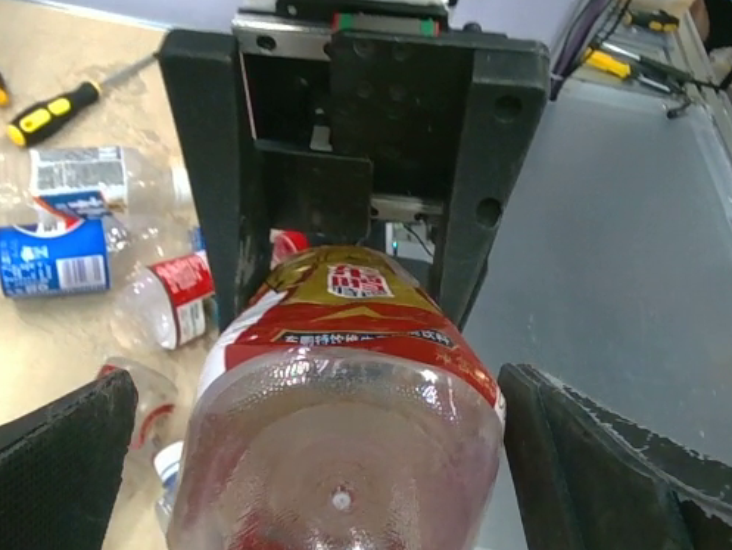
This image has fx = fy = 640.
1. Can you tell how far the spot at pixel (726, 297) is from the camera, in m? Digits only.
0.697
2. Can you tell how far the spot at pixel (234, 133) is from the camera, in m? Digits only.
0.182
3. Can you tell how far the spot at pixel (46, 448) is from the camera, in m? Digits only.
0.100
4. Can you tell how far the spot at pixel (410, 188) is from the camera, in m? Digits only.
0.217
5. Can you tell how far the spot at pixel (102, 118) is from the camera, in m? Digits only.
0.631
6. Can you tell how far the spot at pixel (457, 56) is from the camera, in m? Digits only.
0.177
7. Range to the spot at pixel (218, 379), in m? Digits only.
0.118
